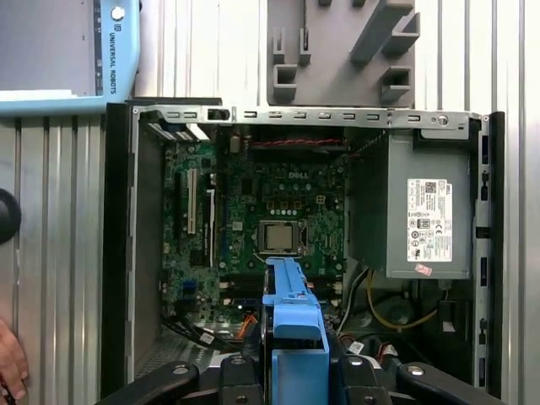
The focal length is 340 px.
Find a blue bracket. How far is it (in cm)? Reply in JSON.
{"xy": [299, 369], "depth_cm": 12.9}
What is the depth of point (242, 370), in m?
0.108
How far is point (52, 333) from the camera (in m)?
0.465
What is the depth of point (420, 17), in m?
0.428
